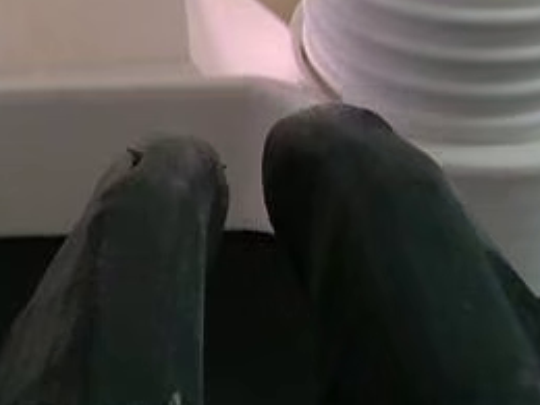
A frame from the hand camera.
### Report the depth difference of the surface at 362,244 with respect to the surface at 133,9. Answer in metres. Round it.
-0.06 m

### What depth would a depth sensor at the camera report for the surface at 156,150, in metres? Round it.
0.10 m

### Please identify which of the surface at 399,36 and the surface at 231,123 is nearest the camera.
The surface at 399,36

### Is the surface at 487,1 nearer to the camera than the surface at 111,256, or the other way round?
The surface at 111,256

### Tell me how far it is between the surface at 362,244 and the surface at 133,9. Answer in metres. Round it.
0.08 m

